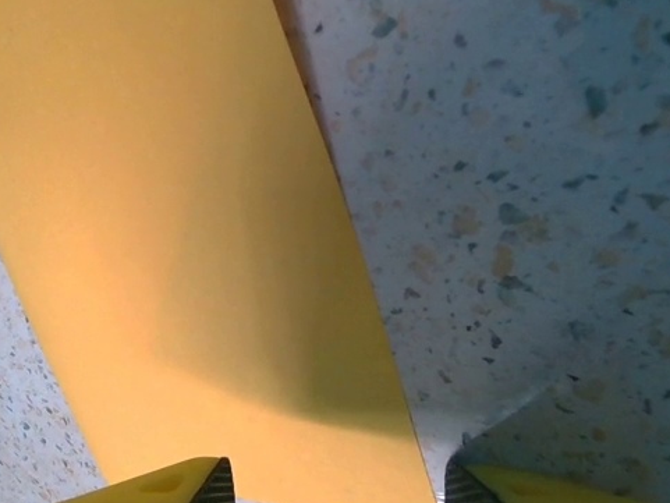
Point column 28, row 9 has a depth from the camera of 99 millimetres.
For point column 0, row 351 versus point column 75, row 273, closer to the camera is point column 75, row 273.
Of point column 163, row 440 and point column 475, row 304, the one farther from the camera is point column 163, row 440.
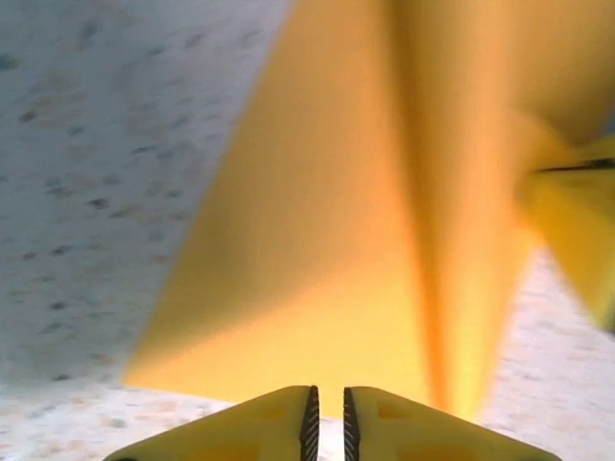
Point column 257, row 387 has a depth from the camera of 118 millimetres.
For point column 416, row 435 versus point column 507, row 4, closer to the camera is point column 416, row 435.
